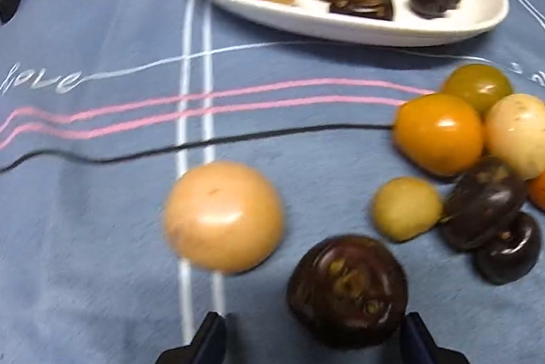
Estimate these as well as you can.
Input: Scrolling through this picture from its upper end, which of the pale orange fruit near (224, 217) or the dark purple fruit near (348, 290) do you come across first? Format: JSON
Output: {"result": "the pale orange fruit"}
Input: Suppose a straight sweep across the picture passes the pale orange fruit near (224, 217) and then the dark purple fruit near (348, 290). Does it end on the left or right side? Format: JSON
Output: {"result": "right"}
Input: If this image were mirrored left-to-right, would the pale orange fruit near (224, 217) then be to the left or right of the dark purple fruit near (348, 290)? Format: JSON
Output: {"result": "right"}
